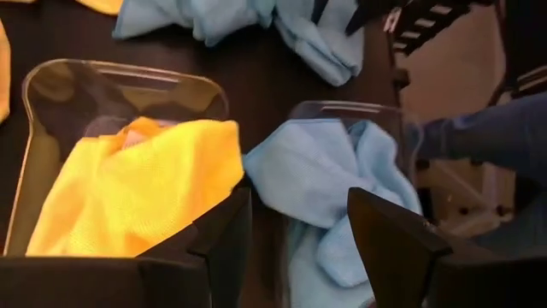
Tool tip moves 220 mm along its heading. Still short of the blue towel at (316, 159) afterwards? No
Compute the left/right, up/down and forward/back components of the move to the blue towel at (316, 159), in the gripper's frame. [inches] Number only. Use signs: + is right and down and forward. +1.1, +1.5, +6.1
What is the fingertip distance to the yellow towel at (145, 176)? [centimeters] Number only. 15.3
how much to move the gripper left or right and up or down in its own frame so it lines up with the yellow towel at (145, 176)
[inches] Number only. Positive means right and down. -4.4, +1.3
